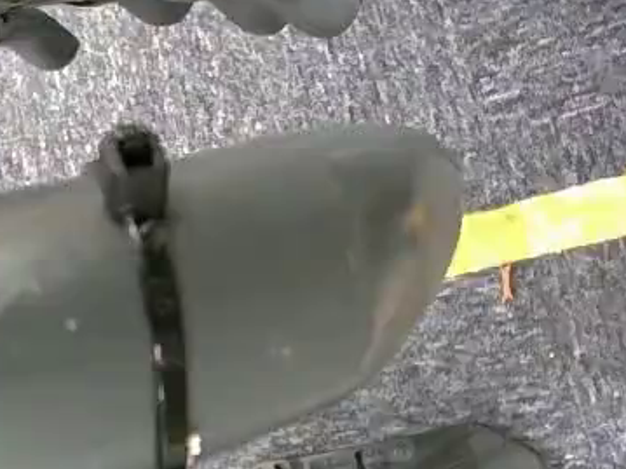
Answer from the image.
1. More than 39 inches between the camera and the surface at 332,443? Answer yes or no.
no
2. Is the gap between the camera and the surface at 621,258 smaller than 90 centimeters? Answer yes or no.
yes
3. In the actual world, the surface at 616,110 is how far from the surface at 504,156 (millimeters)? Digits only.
82
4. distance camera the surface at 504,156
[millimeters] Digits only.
631
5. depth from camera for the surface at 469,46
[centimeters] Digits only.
64.7
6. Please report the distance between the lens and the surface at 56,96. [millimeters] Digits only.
746
